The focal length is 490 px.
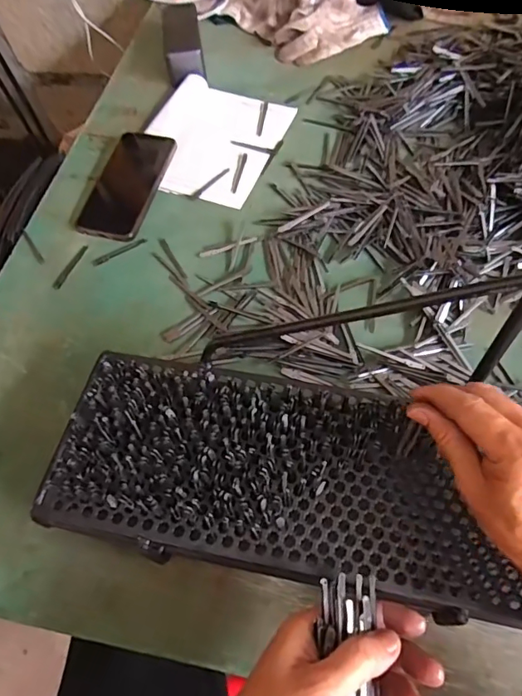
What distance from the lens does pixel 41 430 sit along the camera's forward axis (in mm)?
466

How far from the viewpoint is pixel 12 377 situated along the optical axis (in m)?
0.497

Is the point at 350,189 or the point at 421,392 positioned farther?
the point at 350,189

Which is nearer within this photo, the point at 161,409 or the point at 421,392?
the point at 421,392

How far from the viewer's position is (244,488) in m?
0.353

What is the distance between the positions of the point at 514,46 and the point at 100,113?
0.563m

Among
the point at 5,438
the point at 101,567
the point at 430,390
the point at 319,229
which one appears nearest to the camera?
the point at 430,390

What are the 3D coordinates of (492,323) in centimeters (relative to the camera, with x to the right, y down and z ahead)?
(23.5, -2.5, 48.8)

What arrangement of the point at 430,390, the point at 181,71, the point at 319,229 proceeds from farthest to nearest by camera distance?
the point at 181,71
the point at 319,229
the point at 430,390

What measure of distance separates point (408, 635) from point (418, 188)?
46.9cm

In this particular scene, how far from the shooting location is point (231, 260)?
1.816 ft

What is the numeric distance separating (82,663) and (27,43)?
1322 millimetres

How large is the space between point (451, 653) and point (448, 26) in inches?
32.60

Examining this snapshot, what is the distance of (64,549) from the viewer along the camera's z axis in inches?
16.05

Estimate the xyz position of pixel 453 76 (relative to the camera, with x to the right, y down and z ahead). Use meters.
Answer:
(0.253, -0.356, 0.642)

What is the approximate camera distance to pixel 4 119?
141.2 centimetres

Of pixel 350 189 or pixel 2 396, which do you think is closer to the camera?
pixel 2 396

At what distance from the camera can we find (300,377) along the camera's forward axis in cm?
47.0

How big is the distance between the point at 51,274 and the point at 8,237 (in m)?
0.082

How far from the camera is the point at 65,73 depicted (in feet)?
4.000

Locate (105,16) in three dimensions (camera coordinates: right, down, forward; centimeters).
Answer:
(-33.2, -71.1, 106.9)

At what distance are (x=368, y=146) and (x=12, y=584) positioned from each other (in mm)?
604

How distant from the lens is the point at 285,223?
56.9 cm
